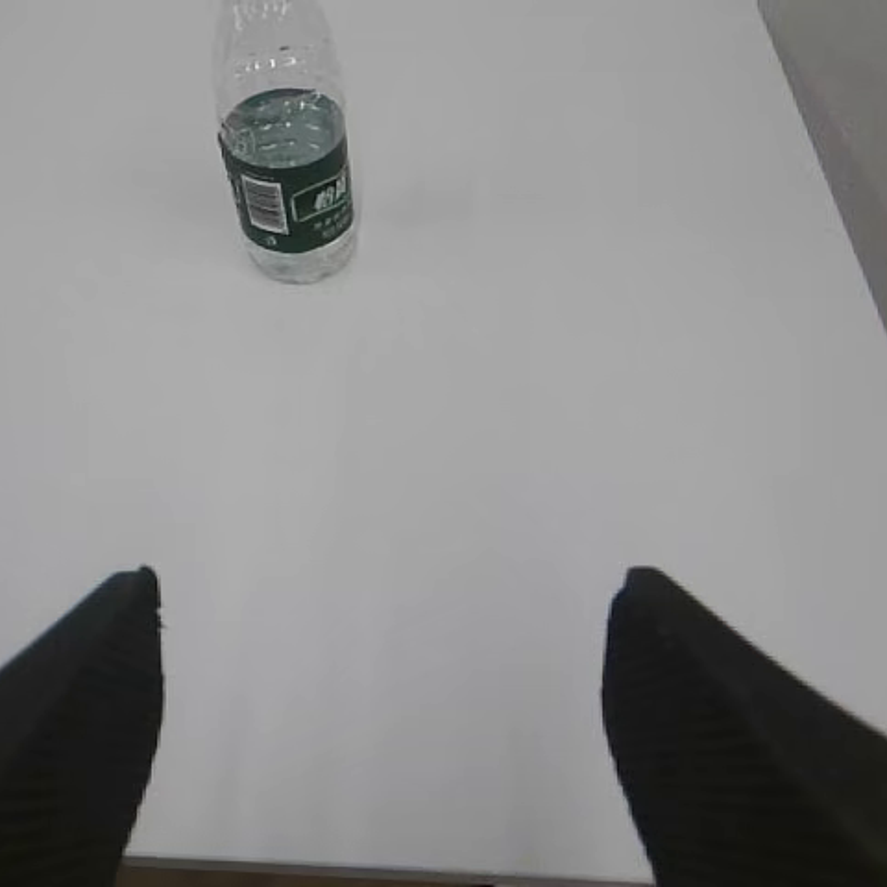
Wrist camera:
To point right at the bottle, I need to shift 0.04 m left and 0.04 m up.
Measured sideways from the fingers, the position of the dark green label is 0.03 m left.
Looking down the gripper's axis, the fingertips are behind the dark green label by 0.33 m.
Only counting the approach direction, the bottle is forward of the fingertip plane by 0.32 m.
